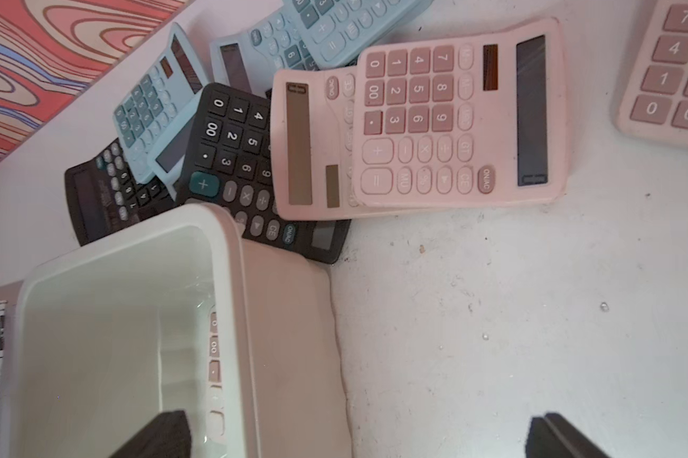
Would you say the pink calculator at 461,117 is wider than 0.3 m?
no

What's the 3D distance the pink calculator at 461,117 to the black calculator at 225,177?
I'd say 0.199 m.

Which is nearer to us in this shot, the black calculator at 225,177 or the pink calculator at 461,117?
That would be the pink calculator.

